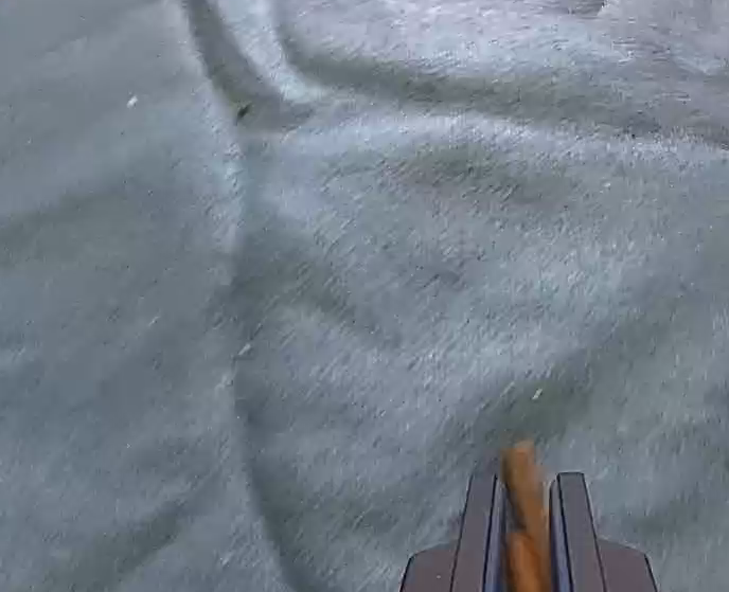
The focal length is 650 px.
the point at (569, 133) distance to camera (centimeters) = 17.2
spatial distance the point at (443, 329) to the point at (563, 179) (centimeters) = 5.5
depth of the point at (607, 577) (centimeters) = 8.1
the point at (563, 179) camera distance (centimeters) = 16.6
